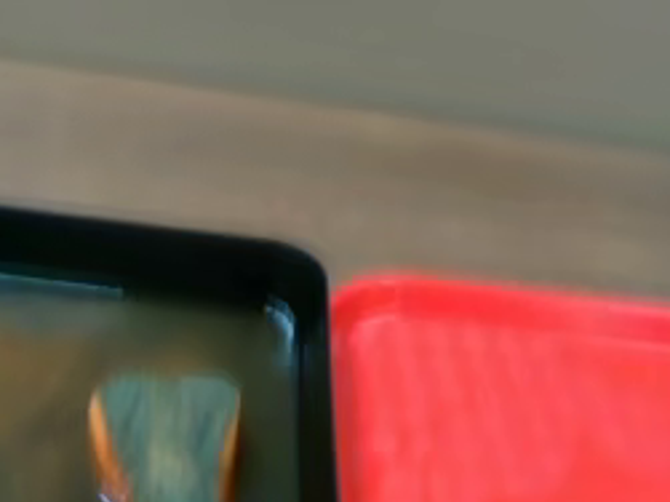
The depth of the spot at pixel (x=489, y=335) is 0.424 metres.
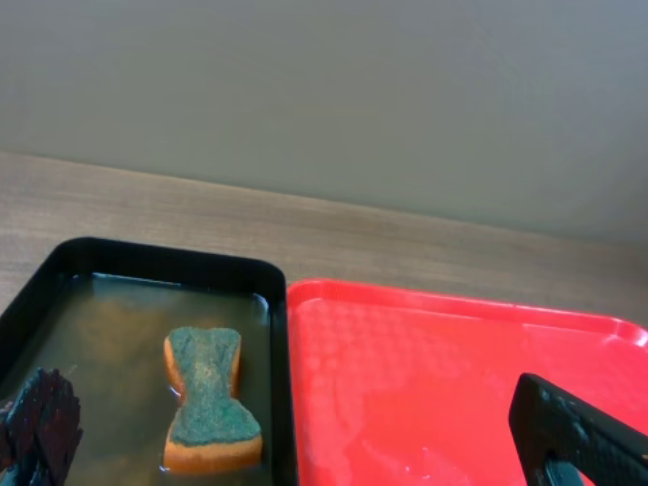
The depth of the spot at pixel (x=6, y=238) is 0.387 metres.
